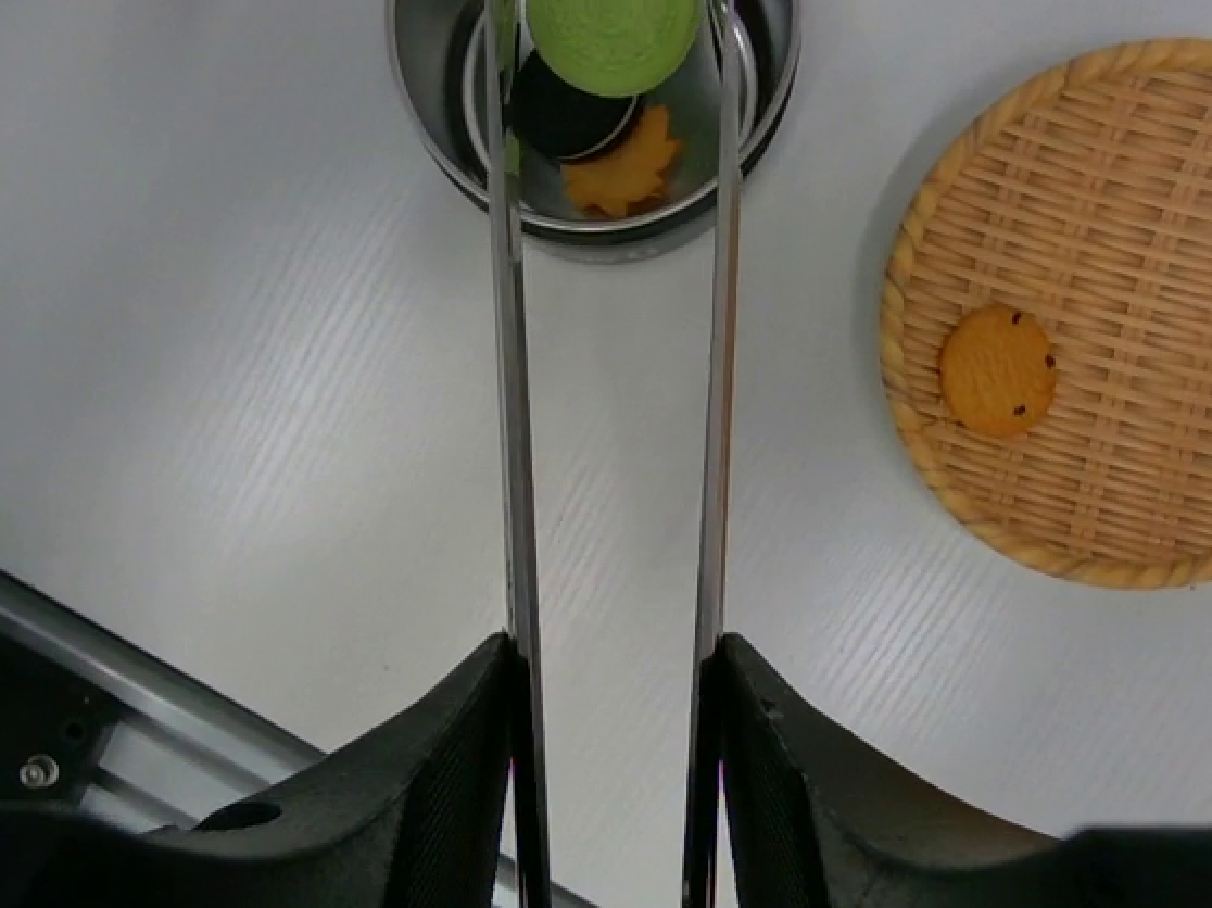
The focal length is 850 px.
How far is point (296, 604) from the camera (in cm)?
33.0
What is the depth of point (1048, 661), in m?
0.315
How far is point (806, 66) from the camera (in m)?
0.294
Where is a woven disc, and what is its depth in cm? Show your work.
Pixel: (1178, 346)
Opposite edges: (1104, 48), (1104, 587)
Apparent size = 587 - 48 = 539 px
True size: about 17.3 cm
Distance from the camera = focal length * true size / apparent size = 850 * 17.3 / 539 = 27.3 cm
